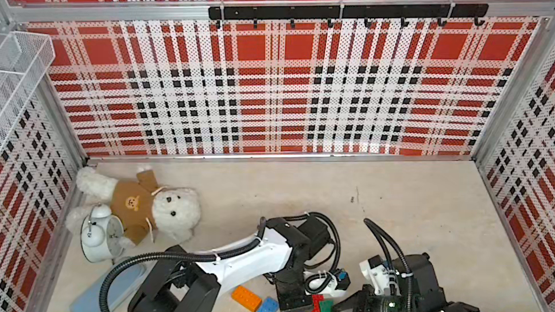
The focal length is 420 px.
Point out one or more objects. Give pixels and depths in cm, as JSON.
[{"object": "white teddy bear brown shirt", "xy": [147, 209], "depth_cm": 102.1}, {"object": "white alarm clock", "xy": [102, 237], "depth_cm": 93.1}]
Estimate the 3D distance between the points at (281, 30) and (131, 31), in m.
0.34
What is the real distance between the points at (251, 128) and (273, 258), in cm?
65.4
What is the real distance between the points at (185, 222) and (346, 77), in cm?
55.3
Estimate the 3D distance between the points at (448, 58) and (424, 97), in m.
0.12
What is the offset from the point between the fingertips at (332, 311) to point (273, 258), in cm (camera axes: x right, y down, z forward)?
-12.4, -13.5, -20.1
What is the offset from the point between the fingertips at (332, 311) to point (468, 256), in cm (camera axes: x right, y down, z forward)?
35.8, -8.8, 16.5
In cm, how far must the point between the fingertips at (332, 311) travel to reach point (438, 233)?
40.7
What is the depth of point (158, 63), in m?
1.04
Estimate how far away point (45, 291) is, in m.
0.99
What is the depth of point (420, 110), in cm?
116.4
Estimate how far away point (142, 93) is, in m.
1.11
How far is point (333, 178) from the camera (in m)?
1.20
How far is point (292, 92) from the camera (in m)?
1.13
